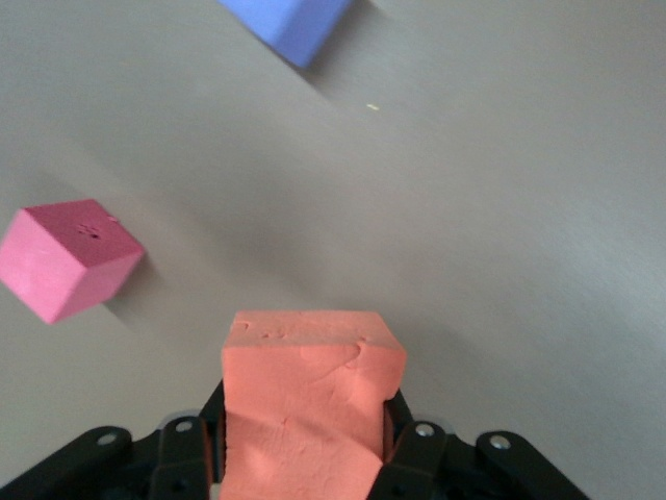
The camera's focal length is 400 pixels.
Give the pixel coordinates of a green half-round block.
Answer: not in this picture
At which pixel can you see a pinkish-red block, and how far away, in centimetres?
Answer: [69, 259], 27 cm
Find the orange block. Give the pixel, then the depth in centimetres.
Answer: [310, 401], 13 cm
